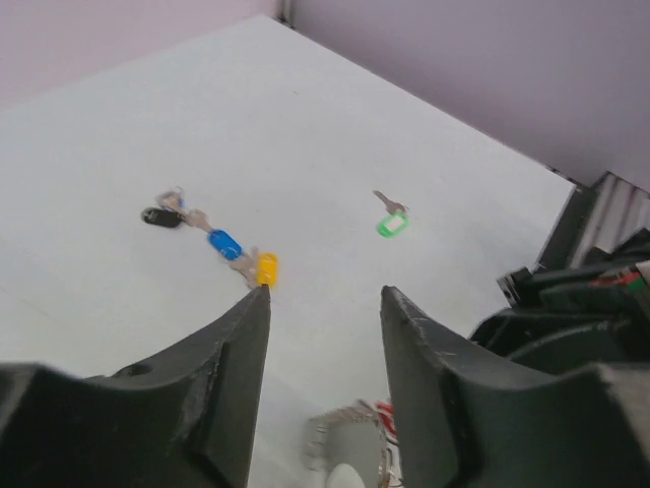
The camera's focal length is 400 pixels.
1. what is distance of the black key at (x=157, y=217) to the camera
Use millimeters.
467 mm.
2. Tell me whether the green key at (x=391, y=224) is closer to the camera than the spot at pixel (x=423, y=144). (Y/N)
Y.
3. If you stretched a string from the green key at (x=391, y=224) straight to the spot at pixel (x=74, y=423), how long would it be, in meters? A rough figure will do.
0.50 m.
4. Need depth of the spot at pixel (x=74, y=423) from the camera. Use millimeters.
41 mm.
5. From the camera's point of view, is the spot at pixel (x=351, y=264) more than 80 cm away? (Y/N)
N.
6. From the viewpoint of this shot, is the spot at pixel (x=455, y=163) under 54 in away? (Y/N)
Y.
